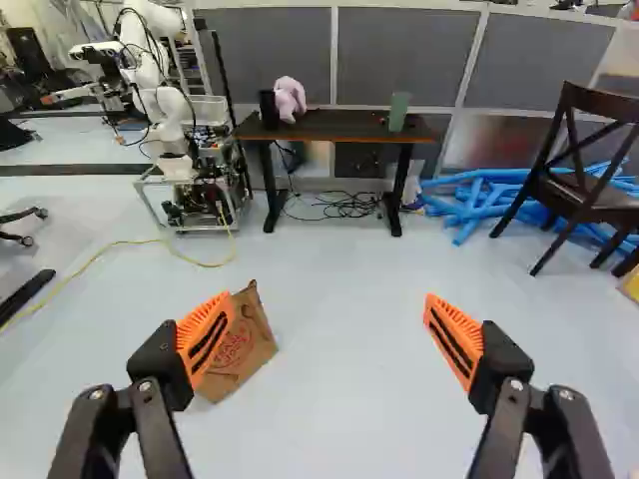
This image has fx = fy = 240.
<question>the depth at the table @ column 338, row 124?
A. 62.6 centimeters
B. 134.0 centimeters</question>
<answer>B</answer>
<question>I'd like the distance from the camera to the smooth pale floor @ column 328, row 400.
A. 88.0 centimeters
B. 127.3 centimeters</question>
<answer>A</answer>
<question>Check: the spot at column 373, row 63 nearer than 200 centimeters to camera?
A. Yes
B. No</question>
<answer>A</answer>
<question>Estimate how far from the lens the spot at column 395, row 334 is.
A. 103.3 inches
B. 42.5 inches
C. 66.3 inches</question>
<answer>B</answer>
